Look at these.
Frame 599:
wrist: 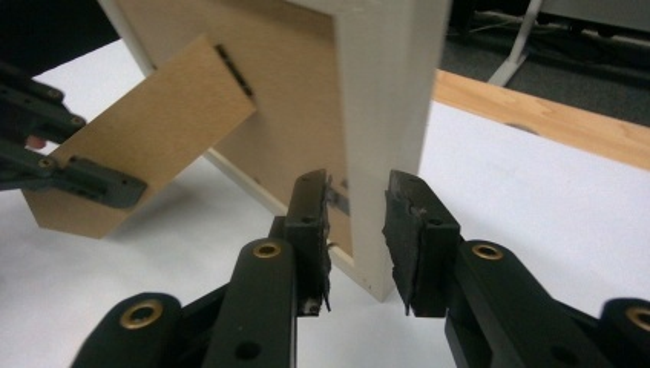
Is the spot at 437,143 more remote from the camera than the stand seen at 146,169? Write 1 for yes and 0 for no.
1
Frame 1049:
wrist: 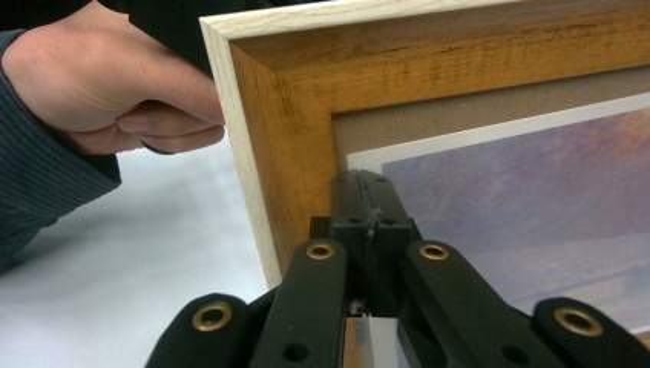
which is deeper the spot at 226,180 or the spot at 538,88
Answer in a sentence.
The farther one is the spot at 226,180.
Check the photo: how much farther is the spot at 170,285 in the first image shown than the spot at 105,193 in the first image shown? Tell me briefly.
By about 4.3 cm.
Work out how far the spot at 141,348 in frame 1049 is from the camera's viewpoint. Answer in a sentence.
It's roughly 20.5 cm from the lens.
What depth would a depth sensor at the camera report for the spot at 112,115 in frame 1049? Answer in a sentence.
I'd say 15.0 cm.
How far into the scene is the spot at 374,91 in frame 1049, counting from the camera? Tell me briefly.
Roughly 12.4 cm from the viewpoint.
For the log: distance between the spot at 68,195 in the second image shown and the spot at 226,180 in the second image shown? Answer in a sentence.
I get 12.6 cm.
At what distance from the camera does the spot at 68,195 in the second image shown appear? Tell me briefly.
Roughly 17.8 cm from the viewpoint.
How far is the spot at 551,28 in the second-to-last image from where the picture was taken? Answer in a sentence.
It's about 161.0 cm away.
